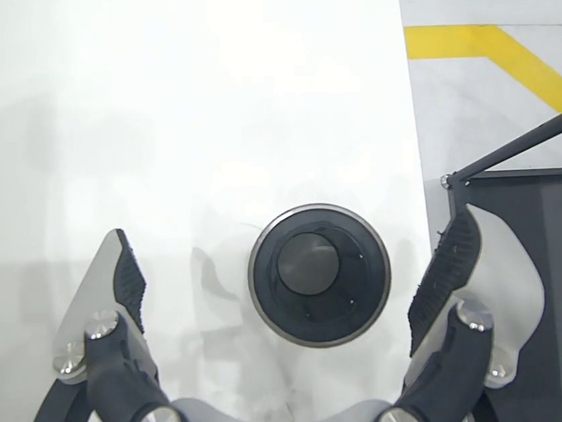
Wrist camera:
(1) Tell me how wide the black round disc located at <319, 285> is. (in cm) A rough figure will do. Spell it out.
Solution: five centimetres
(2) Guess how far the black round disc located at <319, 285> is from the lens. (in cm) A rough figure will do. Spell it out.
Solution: twelve centimetres
